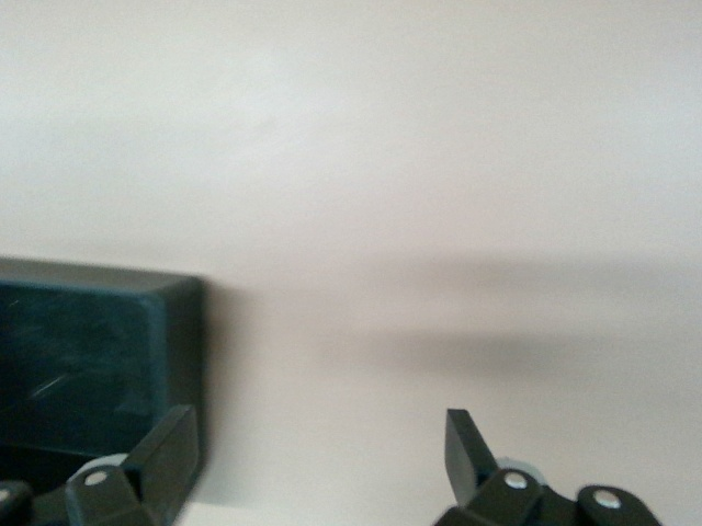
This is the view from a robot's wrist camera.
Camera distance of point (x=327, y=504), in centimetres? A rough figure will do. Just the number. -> 44
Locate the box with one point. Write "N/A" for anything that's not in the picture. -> (x=98, y=362)
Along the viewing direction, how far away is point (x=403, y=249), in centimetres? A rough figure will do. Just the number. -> 39
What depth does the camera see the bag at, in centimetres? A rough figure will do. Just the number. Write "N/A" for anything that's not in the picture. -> N/A
